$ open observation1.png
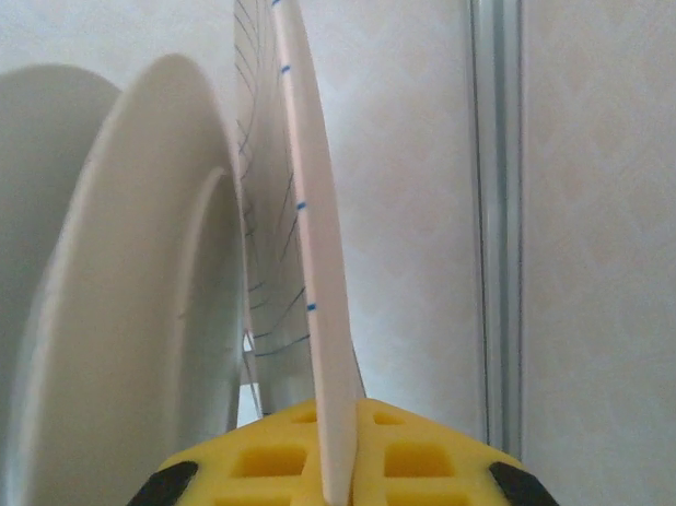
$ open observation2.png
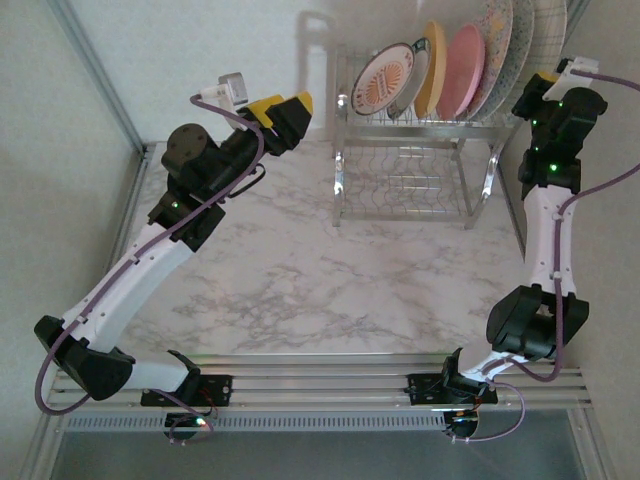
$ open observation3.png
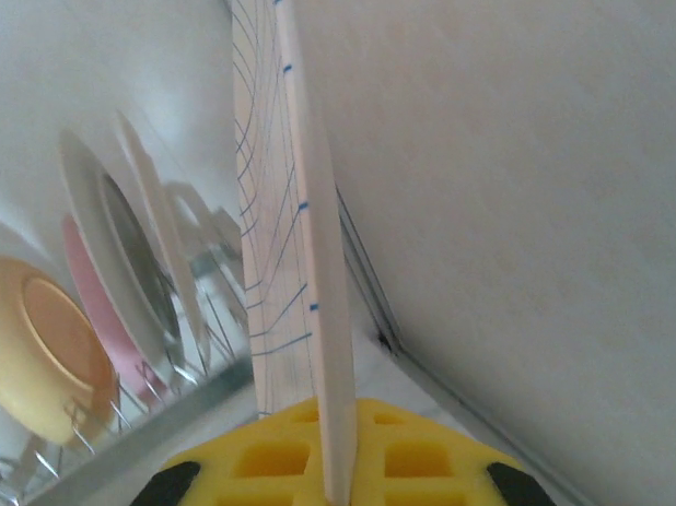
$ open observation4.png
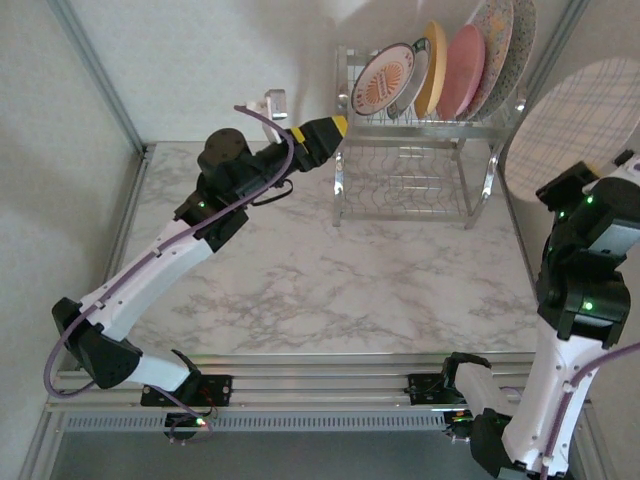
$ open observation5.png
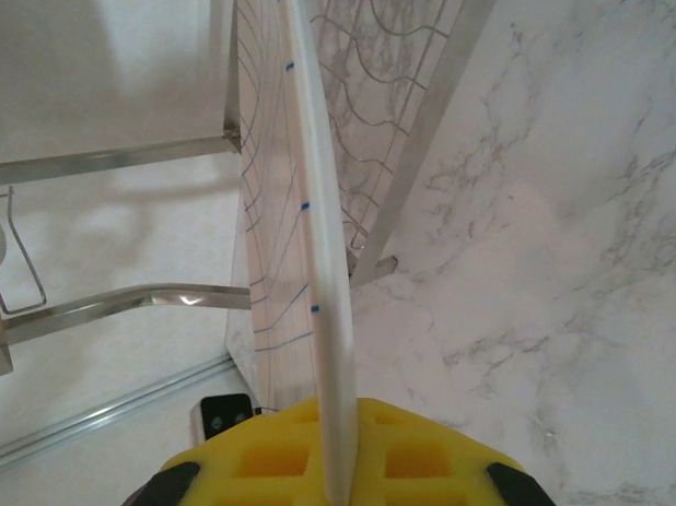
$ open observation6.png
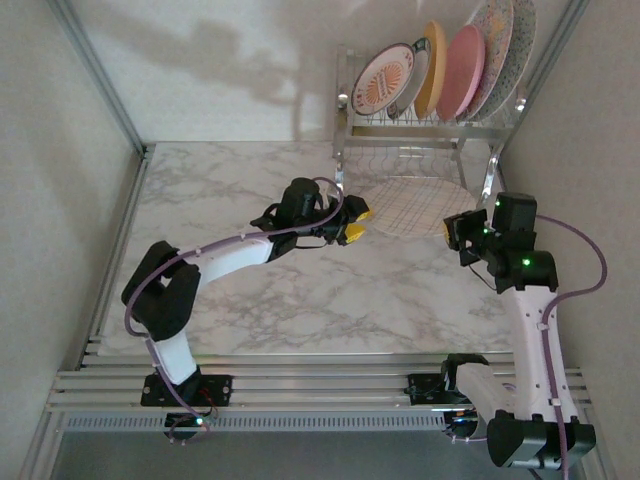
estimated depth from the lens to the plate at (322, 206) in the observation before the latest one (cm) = 5.9
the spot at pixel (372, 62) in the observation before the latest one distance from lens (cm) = 40.8
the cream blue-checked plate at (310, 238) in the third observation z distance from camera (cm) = 6.1
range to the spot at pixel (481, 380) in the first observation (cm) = 46.6
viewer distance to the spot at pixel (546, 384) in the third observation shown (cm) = 46.4
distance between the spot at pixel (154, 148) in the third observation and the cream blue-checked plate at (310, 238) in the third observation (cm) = 56.7
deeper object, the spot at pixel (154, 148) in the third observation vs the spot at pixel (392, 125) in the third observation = spot at pixel (154, 148) in the third observation
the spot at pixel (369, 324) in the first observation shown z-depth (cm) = 42.7
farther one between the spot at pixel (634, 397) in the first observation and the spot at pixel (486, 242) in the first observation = spot at pixel (486, 242) in the first observation
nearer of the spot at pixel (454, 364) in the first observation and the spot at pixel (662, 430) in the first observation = spot at pixel (662, 430) in the first observation
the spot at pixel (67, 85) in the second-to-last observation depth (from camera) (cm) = 46.6
